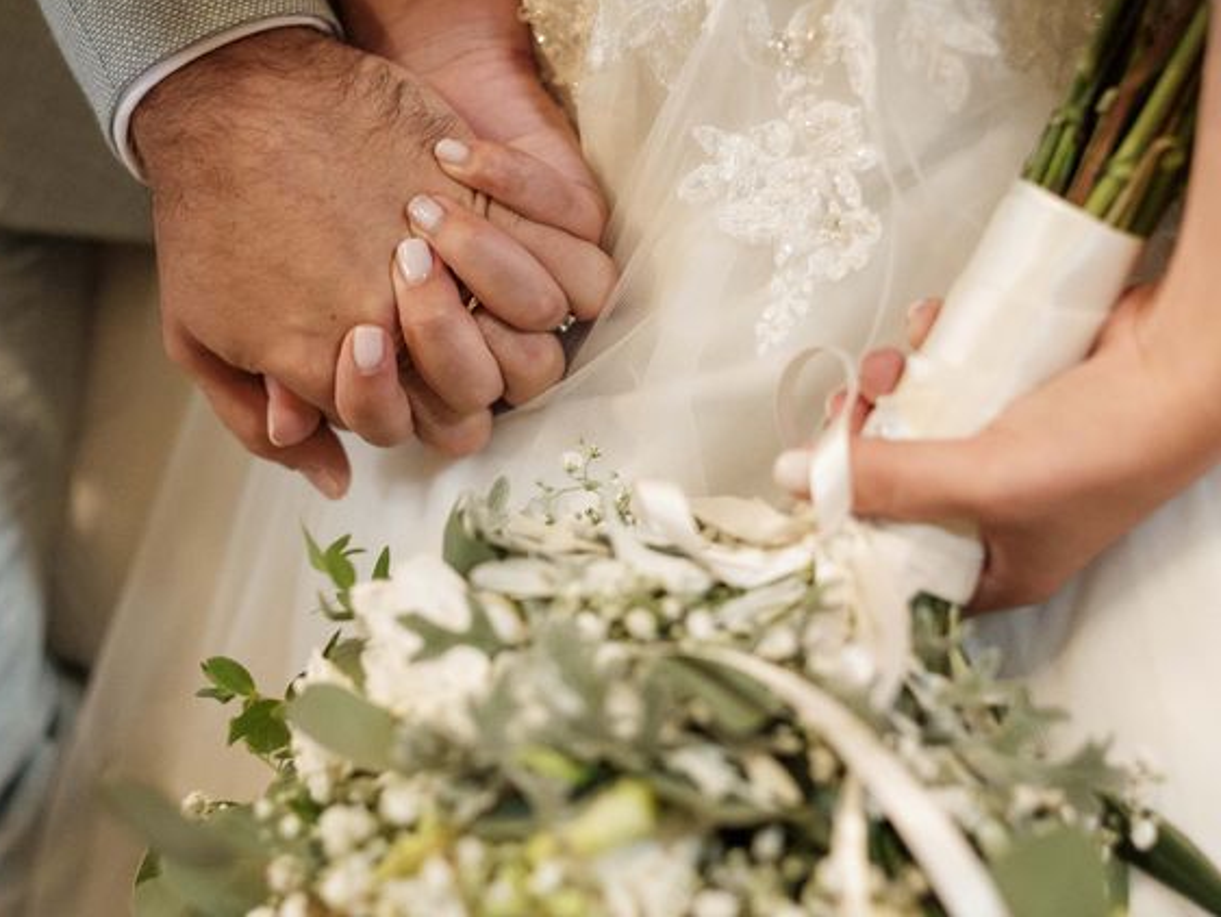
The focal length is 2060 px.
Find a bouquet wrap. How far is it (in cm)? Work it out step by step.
Pixel: (1000, 346)
Opposite edges: (900, 555), (1070, 203)
Apparent size = sqrt((1070 - 900)**2 + (555 - 203)**2) = 391 px
Real size ~ 12.0 cm
Depth = focal length * real size / apparent size = 2060 * 12.0 / 391 = 63.2 cm
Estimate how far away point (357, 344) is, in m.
0.738
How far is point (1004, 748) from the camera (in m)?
0.568
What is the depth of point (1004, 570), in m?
0.634
